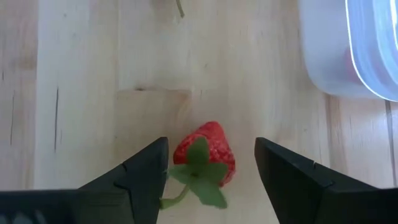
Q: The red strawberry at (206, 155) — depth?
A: 9.9 cm
